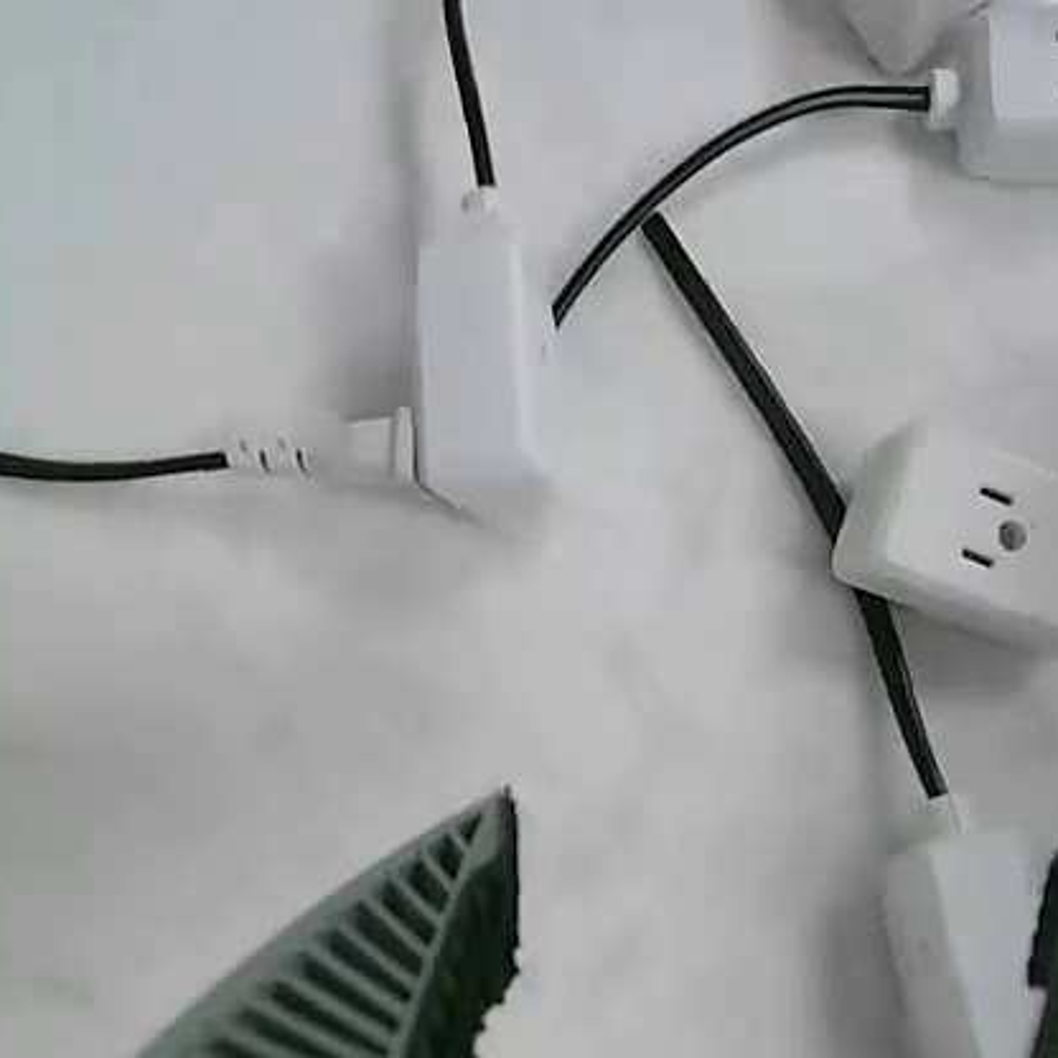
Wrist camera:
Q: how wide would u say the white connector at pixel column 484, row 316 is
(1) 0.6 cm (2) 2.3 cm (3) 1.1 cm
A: (2) 2.3 cm
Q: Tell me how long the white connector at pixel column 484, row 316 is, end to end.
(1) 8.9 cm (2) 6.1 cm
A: (2) 6.1 cm
